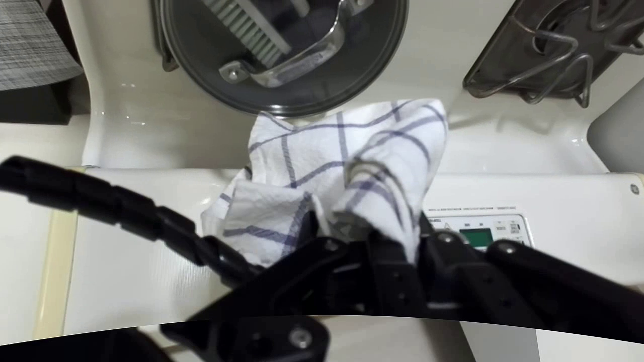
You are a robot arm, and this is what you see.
(1) How far are pixel (x=160, y=263) and the lid handle near (x=307, y=60) from each other in cm? A rough figure will do.
Solution: 26 cm
(2) How much further from the camera does pixel (x=627, y=162) appear to be than the lid handle near (x=307, y=60) in cm? A rough figure will do.
Solution: 34 cm
(3) How far is pixel (x=436, y=332) from me, looking through this camera in cm? A rough figure will do.
Solution: 8 cm
(4) Say whether pixel (x=437, y=192) sits closer to the lens than pixel (x=160, y=263) does.
Solution: no
(5) Can you tell how far pixel (x=13, y=262) is from the camera in cm? A rough figure will do.
Solution: 38 cm
(6) Tell me how far into the scene pixel (x=33, y=250) sits, measured from the camera. (Unit: cm) A rough figure will do.
Solution: 39 cm
(7) Checking: how far is pixel (x=550, y=188) from my camera right now in cm? A rough figure will do.
Solution: 51 cm
(8) I'm wondering how far pixel (x=437, y=192) is from pixel (x=13, y=262). (Unit: cm) A rough figure will do.
Solution: 48 cm
